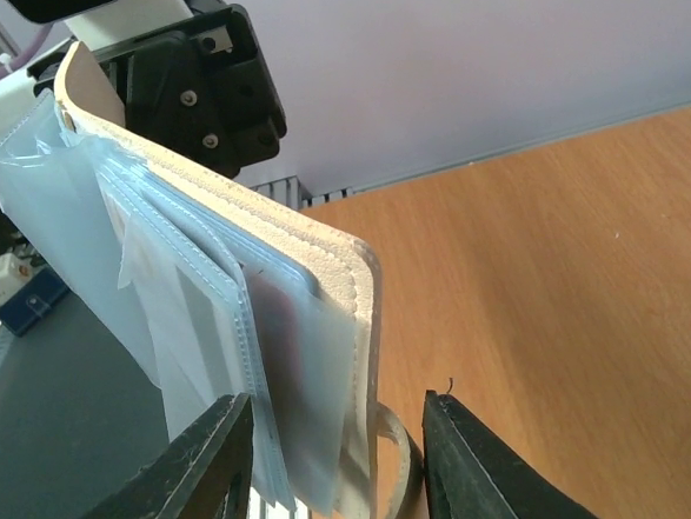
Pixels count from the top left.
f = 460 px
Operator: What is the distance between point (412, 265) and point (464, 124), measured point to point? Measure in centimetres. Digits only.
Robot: 28.2
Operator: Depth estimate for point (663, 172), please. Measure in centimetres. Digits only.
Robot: 59.8
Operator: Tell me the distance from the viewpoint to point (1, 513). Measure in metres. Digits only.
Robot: 0.503
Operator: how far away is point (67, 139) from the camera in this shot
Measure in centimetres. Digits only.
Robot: 11.3
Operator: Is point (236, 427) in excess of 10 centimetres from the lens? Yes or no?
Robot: No
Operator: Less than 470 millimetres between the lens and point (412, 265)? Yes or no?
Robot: No
